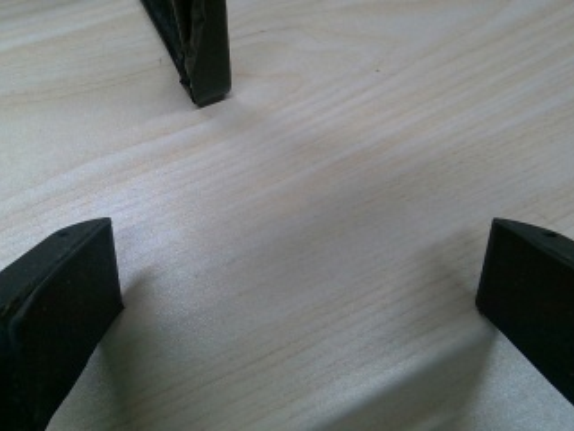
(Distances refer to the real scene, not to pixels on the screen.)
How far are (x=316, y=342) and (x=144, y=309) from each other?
0.044 metres

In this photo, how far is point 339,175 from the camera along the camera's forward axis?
0.118m

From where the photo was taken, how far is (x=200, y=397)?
0.090 metres

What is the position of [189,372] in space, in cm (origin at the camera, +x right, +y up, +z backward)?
(-2.4, -3.8, -9.2)

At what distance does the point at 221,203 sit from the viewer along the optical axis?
0.367ft

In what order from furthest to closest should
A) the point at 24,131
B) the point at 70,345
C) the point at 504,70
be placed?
the point at 504,70, the point at 24,131, the point at 70,345

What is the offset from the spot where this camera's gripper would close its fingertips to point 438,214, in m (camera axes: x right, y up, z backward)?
(0.040, 0.008, 0.000)

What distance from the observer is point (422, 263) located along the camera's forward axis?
0.107 metres

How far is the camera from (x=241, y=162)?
0.389 ft

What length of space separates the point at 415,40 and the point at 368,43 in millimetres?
18

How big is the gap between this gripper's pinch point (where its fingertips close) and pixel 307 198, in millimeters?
13

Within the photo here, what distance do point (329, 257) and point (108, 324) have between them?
57 millimetres

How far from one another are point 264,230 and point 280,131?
0.035 meters

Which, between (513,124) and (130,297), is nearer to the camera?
(130,297)

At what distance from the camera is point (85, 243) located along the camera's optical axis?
7.3 cm

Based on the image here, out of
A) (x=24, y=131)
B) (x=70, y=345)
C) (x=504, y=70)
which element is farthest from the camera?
(x=504, y=70)

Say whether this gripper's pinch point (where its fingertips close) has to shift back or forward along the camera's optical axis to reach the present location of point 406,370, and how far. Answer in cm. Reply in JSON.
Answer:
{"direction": "back", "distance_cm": 1.9}

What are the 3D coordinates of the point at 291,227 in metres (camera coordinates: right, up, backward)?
(0.001, -0.003, -0.110)

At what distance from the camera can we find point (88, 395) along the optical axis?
0.088 metres

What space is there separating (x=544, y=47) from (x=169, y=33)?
13.6 cm

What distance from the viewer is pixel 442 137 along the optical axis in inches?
4.97

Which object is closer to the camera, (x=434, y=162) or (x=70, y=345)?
(x=70, y=345)

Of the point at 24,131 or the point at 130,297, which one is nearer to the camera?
the point at 130,297

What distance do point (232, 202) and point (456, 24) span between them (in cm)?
11.2

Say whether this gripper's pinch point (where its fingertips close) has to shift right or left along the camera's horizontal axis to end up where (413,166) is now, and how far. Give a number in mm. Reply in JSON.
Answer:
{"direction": "right", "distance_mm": 36}

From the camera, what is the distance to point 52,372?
62mm

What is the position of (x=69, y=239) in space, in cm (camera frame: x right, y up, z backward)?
(-4.2, -0.5, -7.3)
